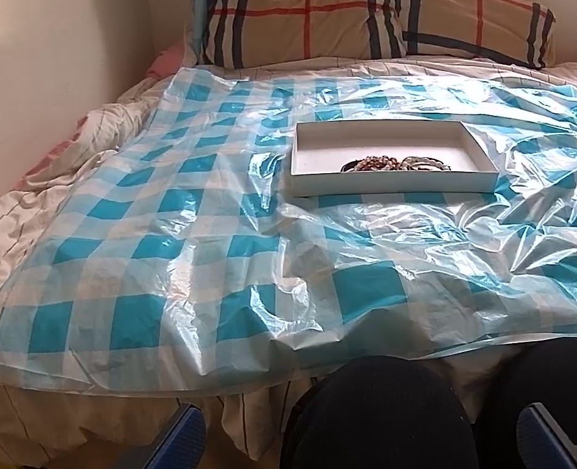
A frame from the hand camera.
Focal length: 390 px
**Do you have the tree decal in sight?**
no

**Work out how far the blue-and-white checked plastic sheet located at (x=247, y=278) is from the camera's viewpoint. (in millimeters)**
373 millimetres

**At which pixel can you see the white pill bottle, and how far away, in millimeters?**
not in view

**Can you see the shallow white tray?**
yes

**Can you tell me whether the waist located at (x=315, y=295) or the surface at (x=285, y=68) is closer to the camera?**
not found

